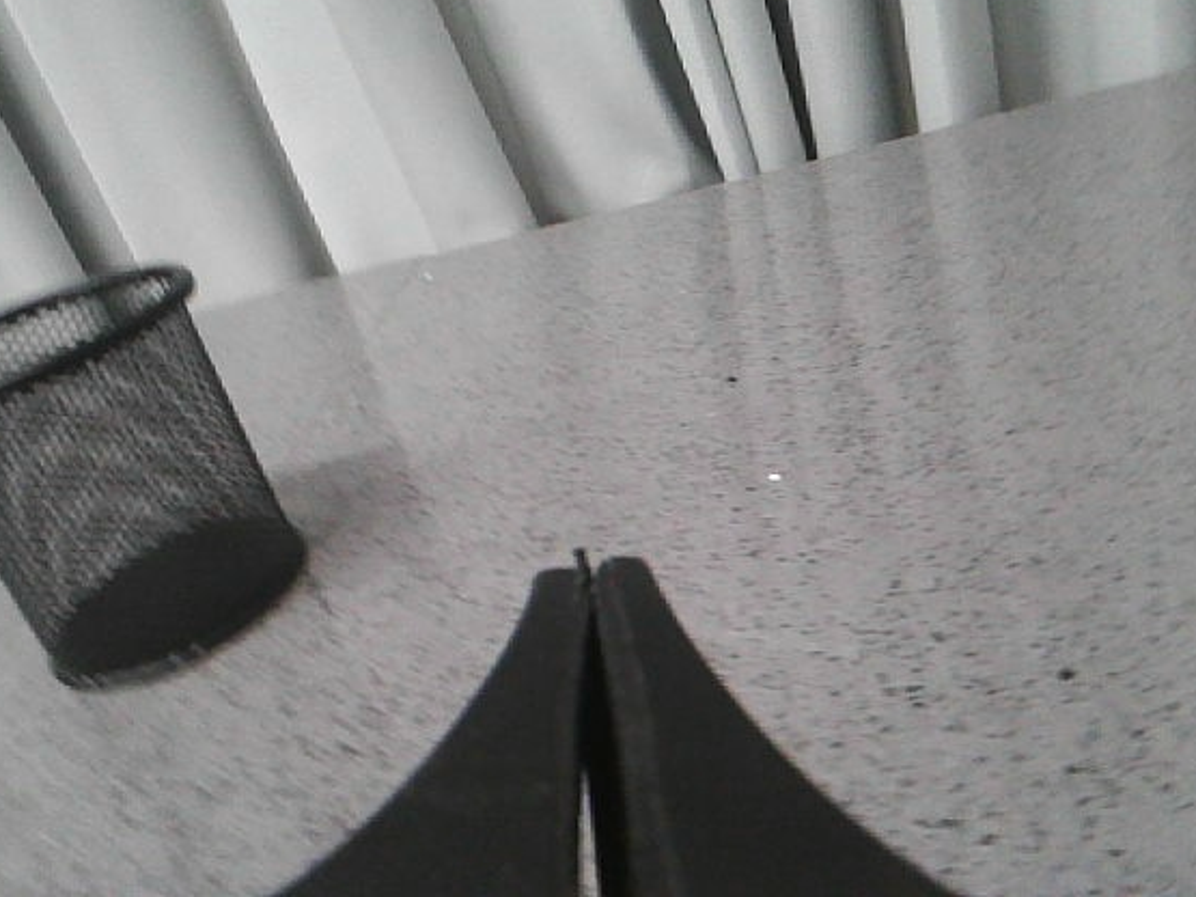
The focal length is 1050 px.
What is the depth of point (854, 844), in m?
0.064
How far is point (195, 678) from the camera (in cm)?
29.8
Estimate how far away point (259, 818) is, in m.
0.241
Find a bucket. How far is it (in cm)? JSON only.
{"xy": [106, 468], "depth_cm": 28.7}
